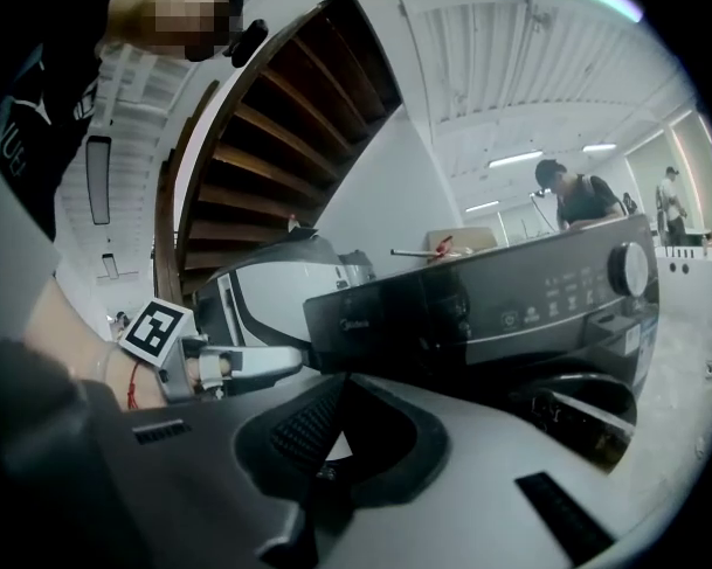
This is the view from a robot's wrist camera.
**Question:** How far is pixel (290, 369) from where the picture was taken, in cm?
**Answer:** Looks like 17.4cm.

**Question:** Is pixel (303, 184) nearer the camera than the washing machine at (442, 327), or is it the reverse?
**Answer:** The nearer one is the washing machine at (442, 327).

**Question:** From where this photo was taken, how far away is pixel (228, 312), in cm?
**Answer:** Somewhere near 54.9cm.

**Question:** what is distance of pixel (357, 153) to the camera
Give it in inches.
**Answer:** I'd estimate 61.7in.

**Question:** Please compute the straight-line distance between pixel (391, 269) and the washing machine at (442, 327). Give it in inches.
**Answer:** About 59.9in apart.

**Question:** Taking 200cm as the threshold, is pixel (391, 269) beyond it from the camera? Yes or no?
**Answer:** No.

